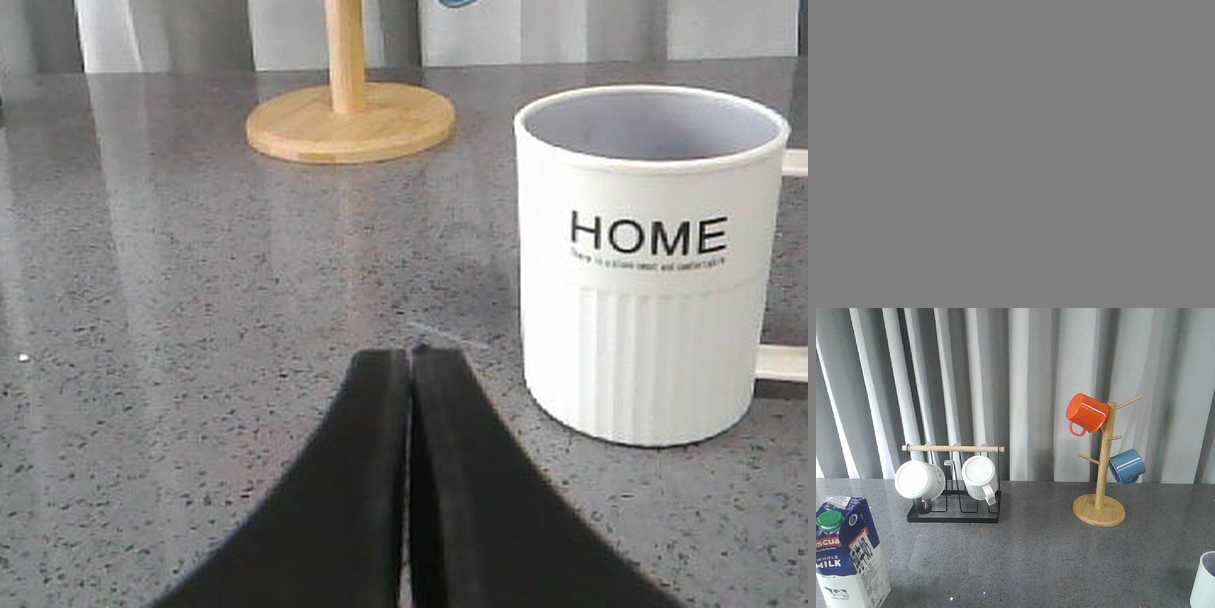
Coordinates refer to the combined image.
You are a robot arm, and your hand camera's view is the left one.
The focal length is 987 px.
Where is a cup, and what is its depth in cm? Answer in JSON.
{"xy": [654, 262], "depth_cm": 28.7}
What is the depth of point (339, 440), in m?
0.090
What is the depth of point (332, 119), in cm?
61.4
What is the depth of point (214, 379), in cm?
36.4
